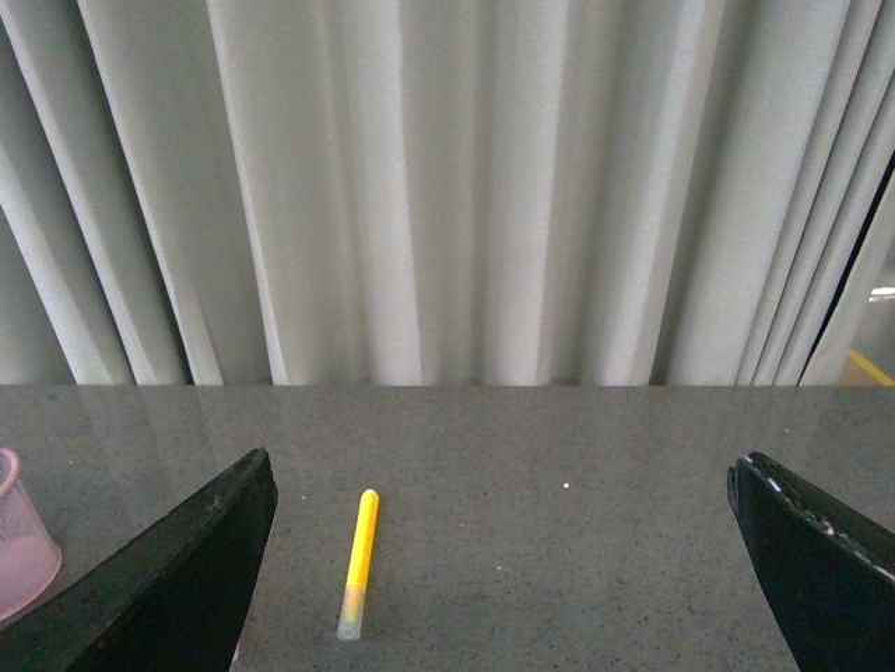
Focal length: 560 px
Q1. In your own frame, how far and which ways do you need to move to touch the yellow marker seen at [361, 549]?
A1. Left 7.8 centimetres, down 29.5 centimetres, forward 22.5 centimetres.

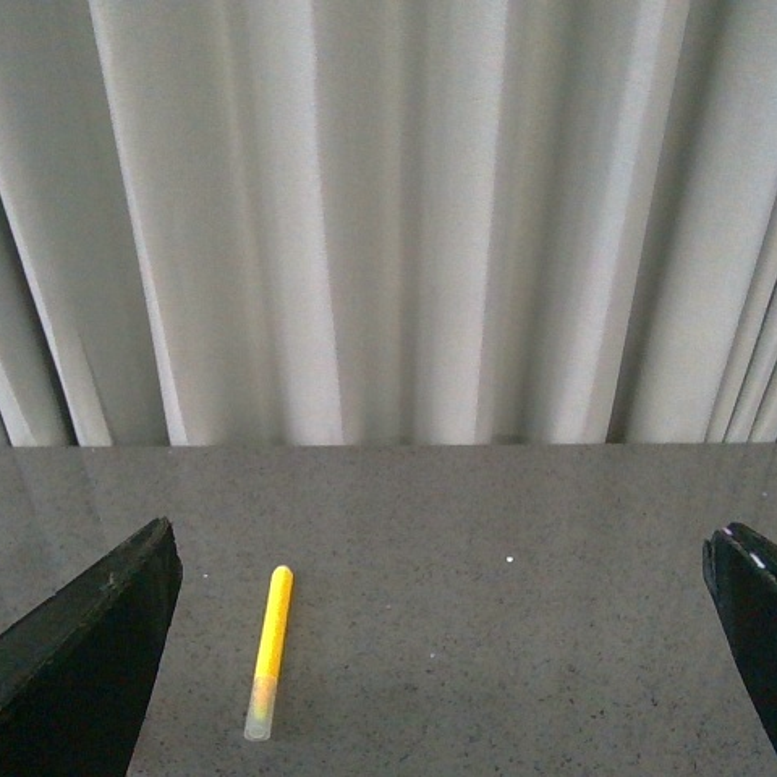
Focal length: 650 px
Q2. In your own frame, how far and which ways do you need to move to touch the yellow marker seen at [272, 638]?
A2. Left 8.2 centimetres, down 29.4 centimetres, forward 22.2 centimetres.

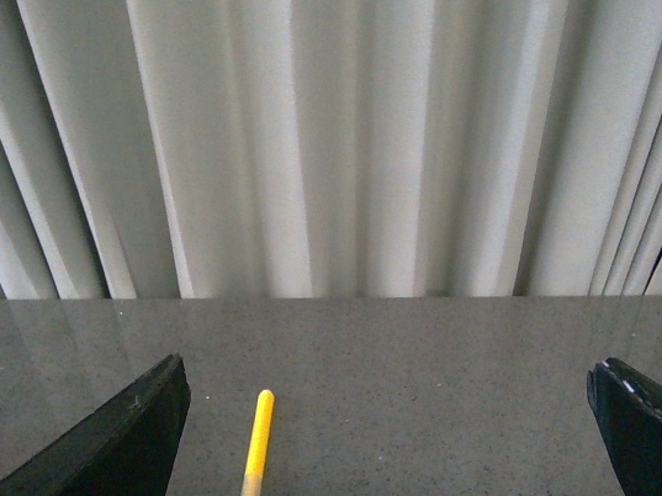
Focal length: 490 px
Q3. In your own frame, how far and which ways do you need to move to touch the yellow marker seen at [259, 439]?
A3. Left 8.3 centimetres, down 29.5 centimetres, forward 22.9 centimetres.

